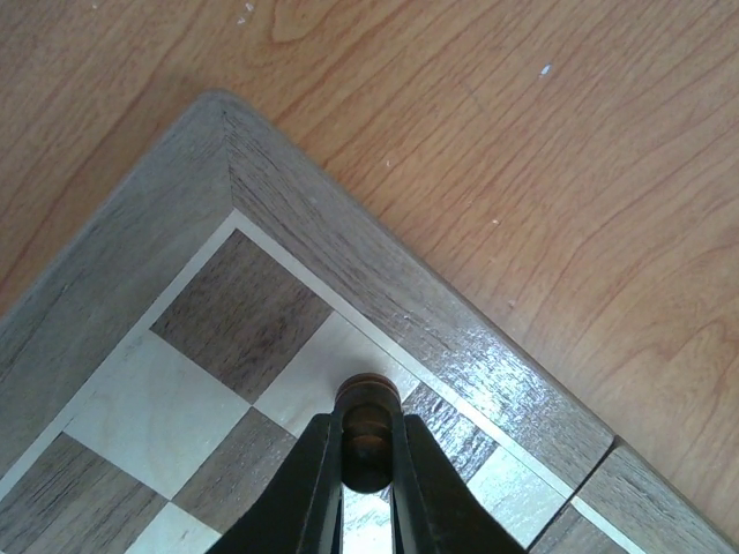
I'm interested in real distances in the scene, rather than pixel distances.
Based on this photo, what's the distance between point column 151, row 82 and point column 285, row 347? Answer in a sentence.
The distance separating point column 151, row 82 and point column 285, row 347 is roughly 79 millimeters.

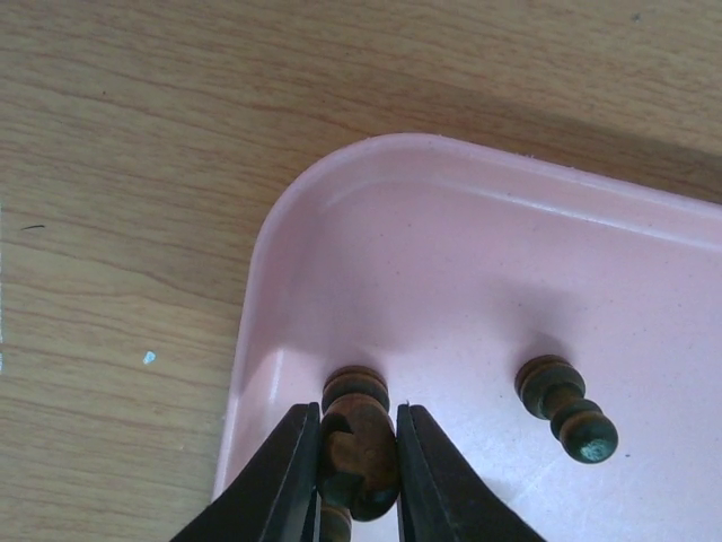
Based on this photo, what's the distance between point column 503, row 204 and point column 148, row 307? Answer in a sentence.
The distance separating point column 503, row 204 and point column 148, row 307 is roughly 91 millimeters.

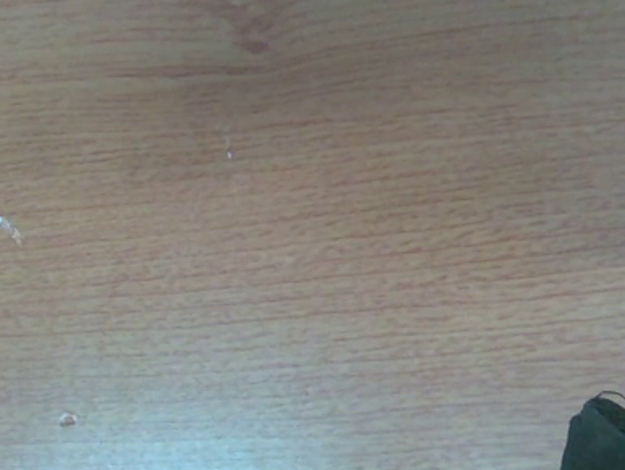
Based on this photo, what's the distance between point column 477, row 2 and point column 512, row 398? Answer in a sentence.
The distance separating point column 477, row 2 and point column 512, row 398 is roughly 80 millimeters.

